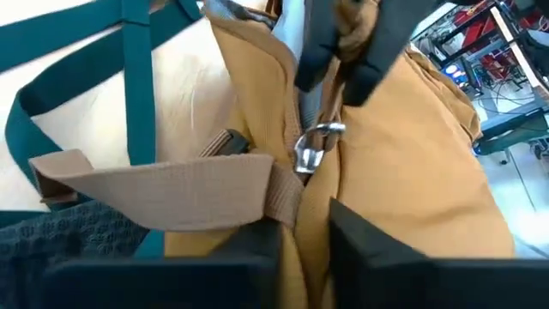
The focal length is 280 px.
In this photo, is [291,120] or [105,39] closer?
[291,120]

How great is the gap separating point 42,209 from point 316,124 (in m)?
0.17

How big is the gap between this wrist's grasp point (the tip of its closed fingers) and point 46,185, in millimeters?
147

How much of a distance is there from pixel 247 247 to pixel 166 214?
3.5 cm

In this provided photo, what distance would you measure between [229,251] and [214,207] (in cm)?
2.3

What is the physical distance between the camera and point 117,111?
0.21 metres

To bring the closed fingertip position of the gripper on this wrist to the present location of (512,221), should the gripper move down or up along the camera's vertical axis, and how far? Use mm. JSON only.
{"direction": "down", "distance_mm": 711}

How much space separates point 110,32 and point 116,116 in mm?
76

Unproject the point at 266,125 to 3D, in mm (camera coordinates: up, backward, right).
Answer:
(11, -109, -3)

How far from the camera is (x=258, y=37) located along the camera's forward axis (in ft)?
0.38

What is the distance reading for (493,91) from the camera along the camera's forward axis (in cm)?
296.2

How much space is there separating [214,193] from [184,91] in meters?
0.19

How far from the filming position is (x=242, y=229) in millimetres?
72

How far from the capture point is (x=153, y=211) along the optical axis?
84 mm

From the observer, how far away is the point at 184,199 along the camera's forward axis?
0.08 m

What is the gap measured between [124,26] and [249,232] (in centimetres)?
23.5

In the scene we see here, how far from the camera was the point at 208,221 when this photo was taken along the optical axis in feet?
0.27

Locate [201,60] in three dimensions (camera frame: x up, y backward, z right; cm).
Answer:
(9.2, -27.5, -7.2)

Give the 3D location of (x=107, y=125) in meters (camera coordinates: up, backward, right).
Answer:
(0.020, -0.200, -0.120)

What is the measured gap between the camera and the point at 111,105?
20.8 centimetres

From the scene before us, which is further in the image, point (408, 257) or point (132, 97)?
point (132, 97)

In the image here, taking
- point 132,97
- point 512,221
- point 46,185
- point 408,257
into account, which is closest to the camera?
point 408,257

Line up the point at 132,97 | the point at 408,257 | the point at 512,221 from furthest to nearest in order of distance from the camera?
the point at 512,221
the point at 132,97
the point at 408,257

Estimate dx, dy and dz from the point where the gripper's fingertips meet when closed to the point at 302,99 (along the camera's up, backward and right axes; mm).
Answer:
(40, -1, 1)

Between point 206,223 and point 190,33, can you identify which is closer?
point 206,223

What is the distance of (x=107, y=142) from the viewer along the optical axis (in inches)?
7.68

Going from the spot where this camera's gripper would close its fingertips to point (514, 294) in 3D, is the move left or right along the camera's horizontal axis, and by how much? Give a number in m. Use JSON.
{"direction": "right", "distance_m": 0.020}
